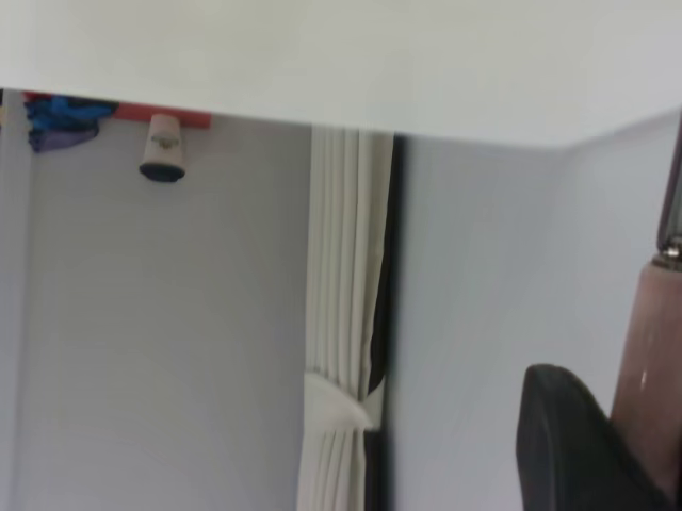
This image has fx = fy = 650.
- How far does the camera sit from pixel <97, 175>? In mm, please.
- 1469 mm or so.
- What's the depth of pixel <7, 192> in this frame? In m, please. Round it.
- I'd estimate 1.42 m.
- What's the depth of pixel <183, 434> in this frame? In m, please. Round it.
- Roughly 1.41 m from the viewpoint.
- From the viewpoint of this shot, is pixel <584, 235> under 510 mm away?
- No.
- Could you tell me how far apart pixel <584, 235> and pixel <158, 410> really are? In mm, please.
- The distance is about 1051 mm.
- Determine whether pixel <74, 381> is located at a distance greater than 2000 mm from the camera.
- No.
